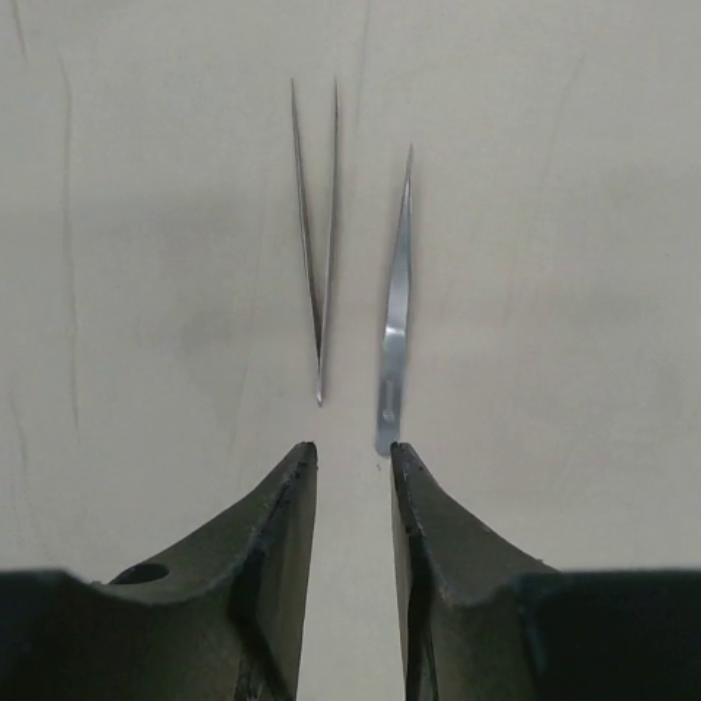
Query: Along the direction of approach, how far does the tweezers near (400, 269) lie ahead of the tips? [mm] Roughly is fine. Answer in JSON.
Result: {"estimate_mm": 108}
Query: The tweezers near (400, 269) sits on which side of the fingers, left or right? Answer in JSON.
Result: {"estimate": "right"}
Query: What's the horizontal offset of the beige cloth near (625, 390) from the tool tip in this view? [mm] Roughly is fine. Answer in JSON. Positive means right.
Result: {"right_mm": 115}
